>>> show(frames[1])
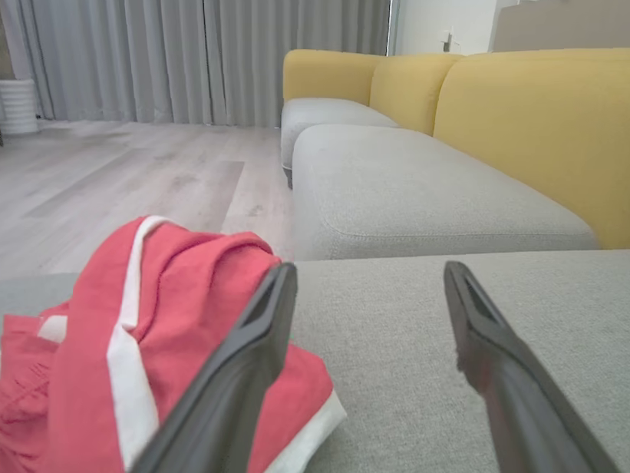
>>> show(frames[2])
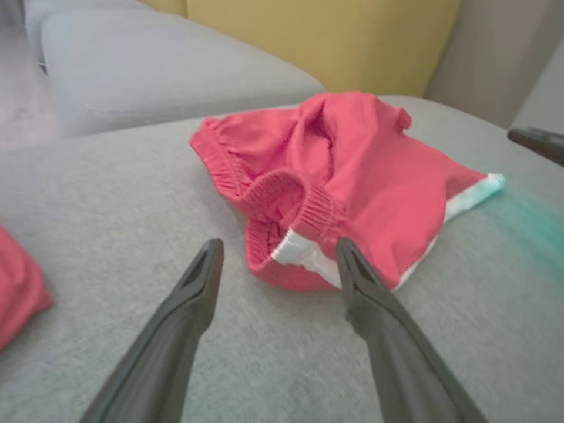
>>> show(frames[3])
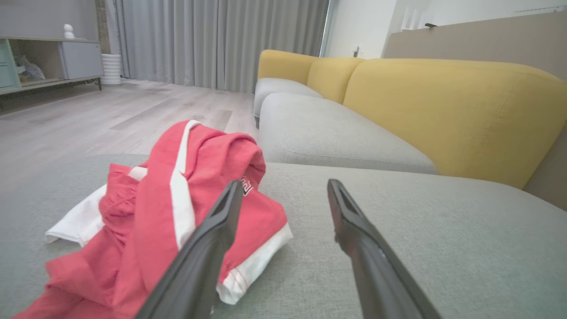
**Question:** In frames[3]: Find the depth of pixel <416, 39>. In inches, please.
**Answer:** 53.9

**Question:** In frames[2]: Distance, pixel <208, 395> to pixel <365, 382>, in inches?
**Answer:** 3.0

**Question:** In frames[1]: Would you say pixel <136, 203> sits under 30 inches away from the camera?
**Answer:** No

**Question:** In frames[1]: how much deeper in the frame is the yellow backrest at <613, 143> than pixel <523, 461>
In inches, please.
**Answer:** 24.3

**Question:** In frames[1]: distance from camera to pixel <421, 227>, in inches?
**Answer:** 24.6

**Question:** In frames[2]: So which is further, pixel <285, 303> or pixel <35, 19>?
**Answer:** pixel <35, 19>

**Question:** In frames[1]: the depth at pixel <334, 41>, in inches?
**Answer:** 132.2

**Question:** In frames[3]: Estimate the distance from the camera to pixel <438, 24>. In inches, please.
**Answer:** 58.3

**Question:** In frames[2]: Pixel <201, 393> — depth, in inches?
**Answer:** 4.9

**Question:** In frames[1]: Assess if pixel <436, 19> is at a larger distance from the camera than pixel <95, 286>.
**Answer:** Yes

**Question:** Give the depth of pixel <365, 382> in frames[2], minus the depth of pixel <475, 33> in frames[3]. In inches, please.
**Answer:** -33.0

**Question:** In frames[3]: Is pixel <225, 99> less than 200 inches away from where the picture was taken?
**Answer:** Yes

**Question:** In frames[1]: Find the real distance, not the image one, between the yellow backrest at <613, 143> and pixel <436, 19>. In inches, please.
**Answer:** 78.9

